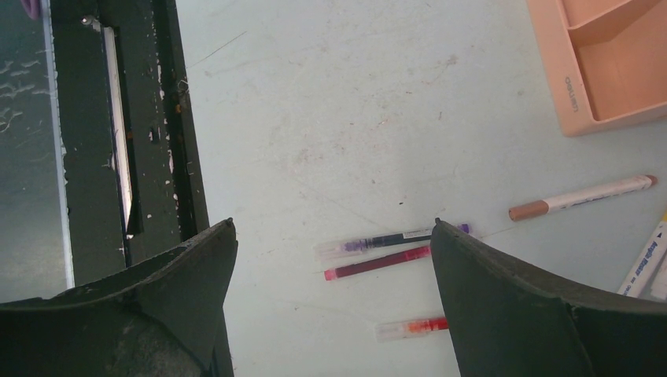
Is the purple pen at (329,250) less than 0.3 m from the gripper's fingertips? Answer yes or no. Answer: Yes.
